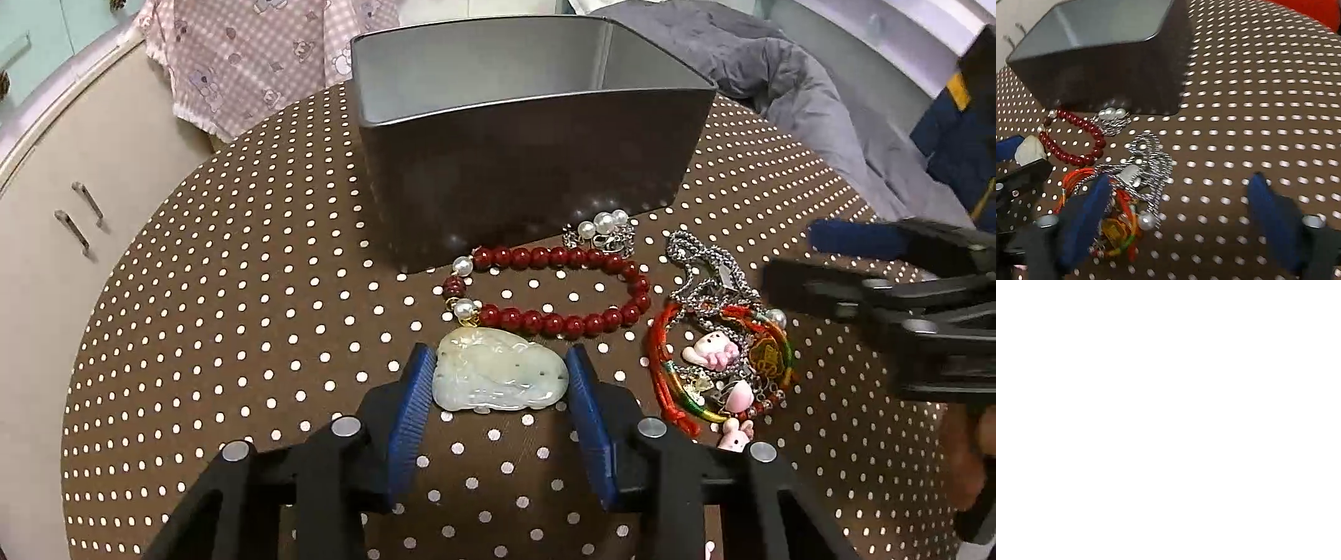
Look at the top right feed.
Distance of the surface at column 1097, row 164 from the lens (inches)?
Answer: 6.4 inches
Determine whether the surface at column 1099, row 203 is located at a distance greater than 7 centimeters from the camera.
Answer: Yes
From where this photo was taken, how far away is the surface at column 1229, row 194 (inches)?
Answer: 5.2 inches
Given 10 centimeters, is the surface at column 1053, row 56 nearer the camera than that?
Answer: No
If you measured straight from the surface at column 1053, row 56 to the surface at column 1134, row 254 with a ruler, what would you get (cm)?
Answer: 13.7 centimeters
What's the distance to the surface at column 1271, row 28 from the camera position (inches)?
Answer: 7.8 inches
